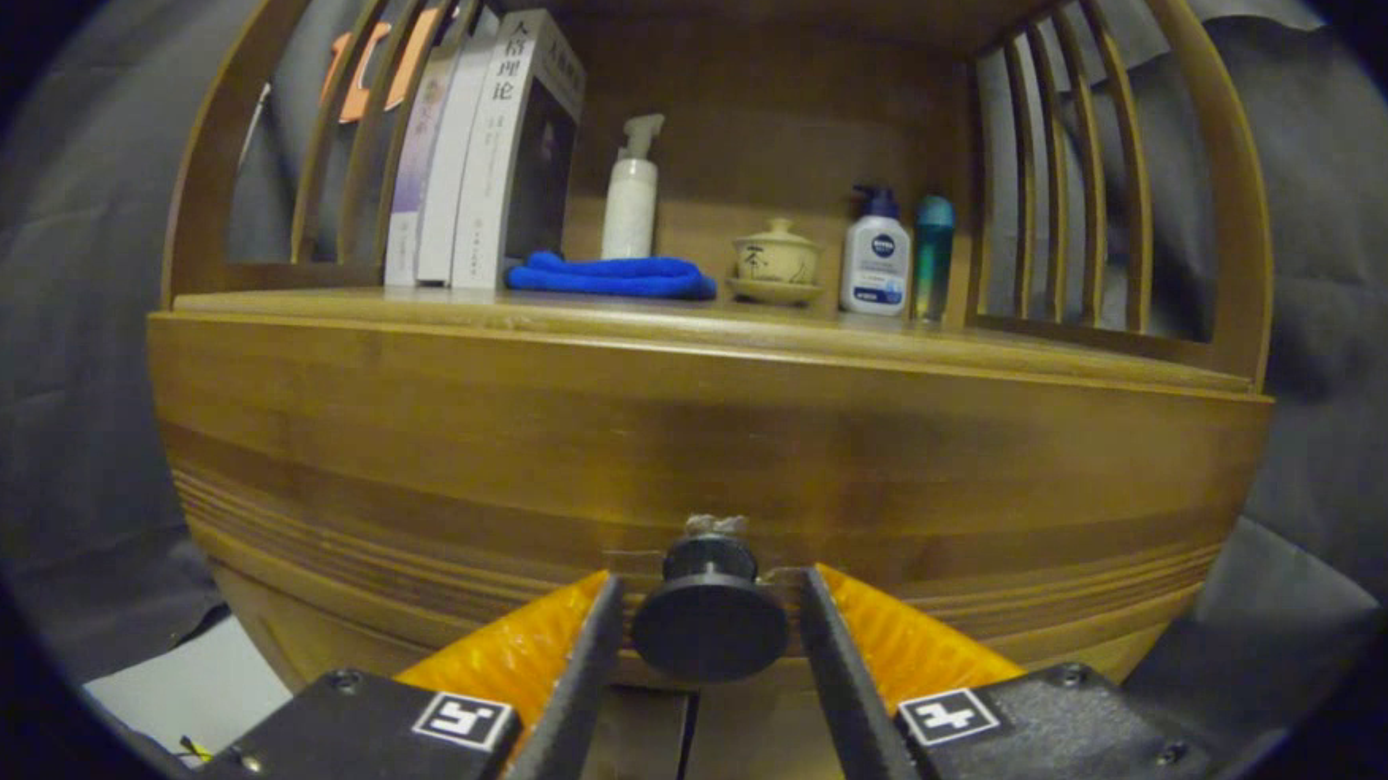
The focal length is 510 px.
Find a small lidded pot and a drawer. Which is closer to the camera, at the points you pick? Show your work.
Small lidded pot: at (777, 260), depth ≈ 41.4 cm
Drawer: at (699, 463), depth ≈ 14.0 cm
Comparison: 14.0 < 41.4
Answer: drawer
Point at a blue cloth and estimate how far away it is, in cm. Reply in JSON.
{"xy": [612, 275], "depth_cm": 35.2}
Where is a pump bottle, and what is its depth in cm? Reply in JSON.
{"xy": [631, 194], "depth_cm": 42.6}
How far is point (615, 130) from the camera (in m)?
0.466
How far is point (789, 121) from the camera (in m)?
0.477
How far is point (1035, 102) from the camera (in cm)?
36.5
